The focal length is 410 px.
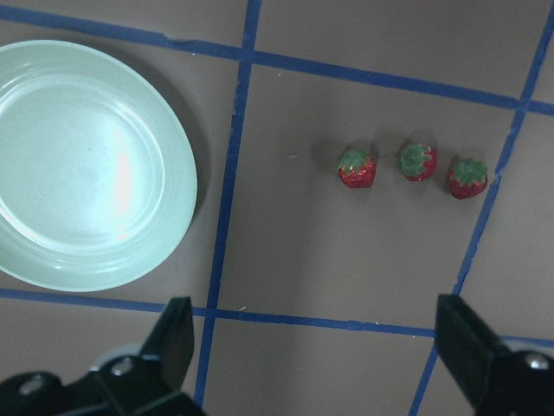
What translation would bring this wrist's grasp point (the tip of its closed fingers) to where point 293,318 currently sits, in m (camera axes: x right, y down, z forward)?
(-0.002, 0.071, 0.240)

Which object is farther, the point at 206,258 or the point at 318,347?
the point at 318,347

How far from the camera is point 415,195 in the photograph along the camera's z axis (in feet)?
1.195

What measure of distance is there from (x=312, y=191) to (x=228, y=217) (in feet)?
0.252

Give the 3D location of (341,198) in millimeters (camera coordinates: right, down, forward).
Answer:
(51, -8, 361)

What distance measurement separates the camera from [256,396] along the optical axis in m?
0.429

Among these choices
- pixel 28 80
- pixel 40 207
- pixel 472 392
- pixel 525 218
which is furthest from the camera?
pixel 525 218

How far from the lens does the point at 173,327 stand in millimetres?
122

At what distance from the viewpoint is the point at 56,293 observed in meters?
0.375

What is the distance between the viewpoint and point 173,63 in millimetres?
315

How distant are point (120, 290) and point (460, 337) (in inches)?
12.98

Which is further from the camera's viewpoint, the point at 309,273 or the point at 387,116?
the point at 309,273

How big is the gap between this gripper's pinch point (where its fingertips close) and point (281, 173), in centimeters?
20.3

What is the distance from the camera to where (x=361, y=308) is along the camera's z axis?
400 mm

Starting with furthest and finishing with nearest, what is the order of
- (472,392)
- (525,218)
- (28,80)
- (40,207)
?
1. (525,218)
2. (40,207)
3. (28,80)
4. (472,392)

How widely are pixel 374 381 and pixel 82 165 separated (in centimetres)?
35.6

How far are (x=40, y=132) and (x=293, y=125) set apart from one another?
0.201 m

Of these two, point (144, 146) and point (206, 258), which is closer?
point (144, 146)

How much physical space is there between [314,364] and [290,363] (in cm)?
2.5

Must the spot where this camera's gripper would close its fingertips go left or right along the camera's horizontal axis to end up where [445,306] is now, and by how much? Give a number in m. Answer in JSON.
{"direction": "right", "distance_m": 0.043}

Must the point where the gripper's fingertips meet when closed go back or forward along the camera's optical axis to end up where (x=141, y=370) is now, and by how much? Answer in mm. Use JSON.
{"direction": "back", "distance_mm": 60}

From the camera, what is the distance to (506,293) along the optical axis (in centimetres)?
40.5

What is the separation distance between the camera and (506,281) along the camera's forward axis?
40.1 centimetres

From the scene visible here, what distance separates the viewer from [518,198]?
37.1 cm

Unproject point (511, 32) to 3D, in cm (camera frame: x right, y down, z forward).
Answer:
(18.2, -13.9, 32.3)

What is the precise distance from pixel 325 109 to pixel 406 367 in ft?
0.931

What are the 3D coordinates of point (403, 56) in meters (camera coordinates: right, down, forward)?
(0.096, -0.120, 0.324)
